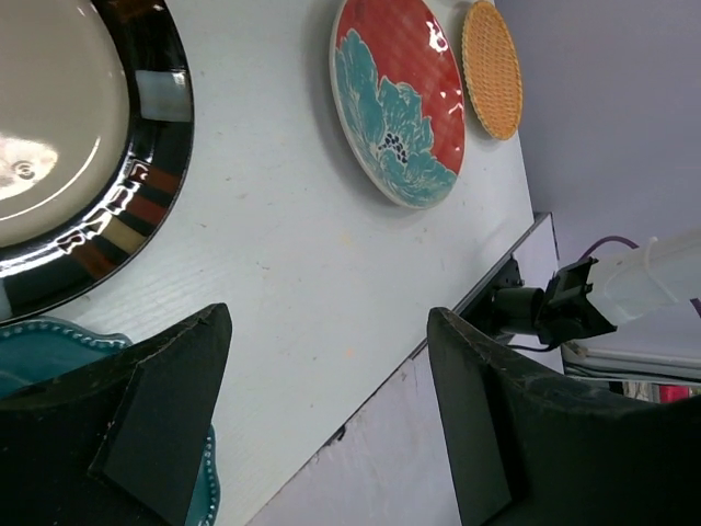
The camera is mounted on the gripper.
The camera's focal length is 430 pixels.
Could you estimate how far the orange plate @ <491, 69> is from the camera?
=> It's about 58.9 cm away.
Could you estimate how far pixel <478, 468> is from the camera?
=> It's about 9.3 cm away.
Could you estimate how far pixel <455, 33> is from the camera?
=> It's about 52.9 cm away.
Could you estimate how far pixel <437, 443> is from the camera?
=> It's about 48.4 cm away.
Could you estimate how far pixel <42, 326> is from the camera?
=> It's about 19.5 cm away.
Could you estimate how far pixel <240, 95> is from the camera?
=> It's about 29.8 cm away.
